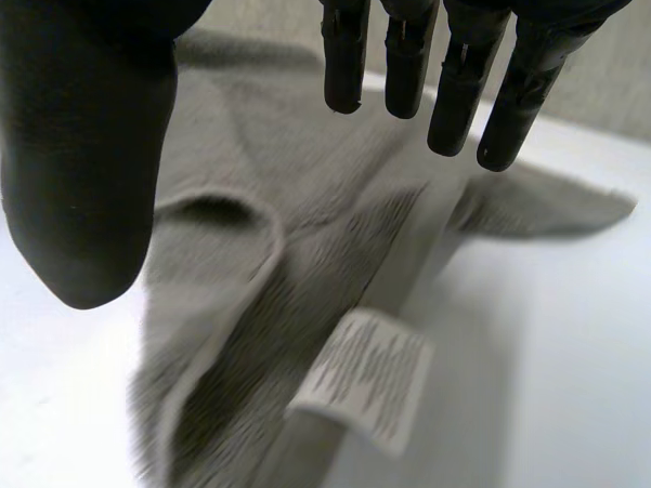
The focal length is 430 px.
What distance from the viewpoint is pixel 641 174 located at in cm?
46.8

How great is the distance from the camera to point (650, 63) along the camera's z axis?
1.608 feet

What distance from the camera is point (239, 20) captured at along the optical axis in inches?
29.95

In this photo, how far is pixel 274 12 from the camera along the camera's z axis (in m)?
0.718

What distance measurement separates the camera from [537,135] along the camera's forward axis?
20.71 inches

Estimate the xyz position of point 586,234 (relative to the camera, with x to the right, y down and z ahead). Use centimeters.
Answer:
(23.9, -0.9, 38.5)

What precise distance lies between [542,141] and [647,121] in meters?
0.131

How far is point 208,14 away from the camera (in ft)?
2.597

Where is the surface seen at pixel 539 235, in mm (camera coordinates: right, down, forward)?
(194, -8, 382)

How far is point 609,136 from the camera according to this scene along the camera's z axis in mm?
534

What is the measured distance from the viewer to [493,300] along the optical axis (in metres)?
0.332

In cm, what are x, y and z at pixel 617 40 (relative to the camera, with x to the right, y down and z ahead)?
(34.6, -24.1, 49.6)

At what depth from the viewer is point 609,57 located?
0.508 meters
